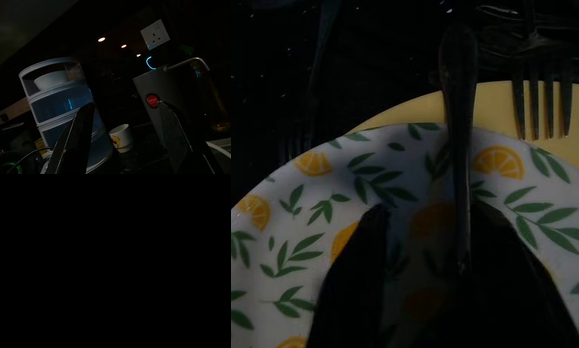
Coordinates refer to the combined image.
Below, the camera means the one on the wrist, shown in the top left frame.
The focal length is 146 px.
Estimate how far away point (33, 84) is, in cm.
55.7
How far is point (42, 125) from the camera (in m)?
0.516
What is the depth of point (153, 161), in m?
0.404
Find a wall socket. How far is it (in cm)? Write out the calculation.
Position in the image: (156, 33)
Endpoints: (150, 25), (160, 44)
Apparent size = sqrt((160 - 150)**2 + (44 - 25)**2) = 21 px
Physical size ~ 8.9 cm
Distance = focal length * physical size / apparent size = 146 * 8.9 / 21 = 61.9 cm
